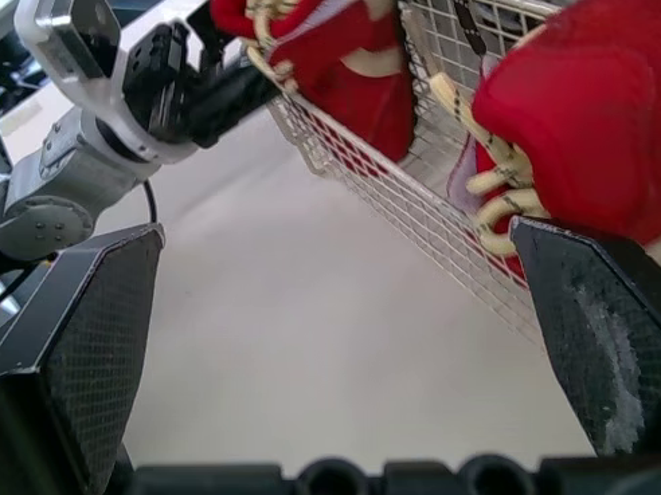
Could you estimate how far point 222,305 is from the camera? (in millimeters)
343
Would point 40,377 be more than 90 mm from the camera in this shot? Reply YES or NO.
NO
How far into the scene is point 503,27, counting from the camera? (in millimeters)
200
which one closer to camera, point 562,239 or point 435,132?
point 562,239
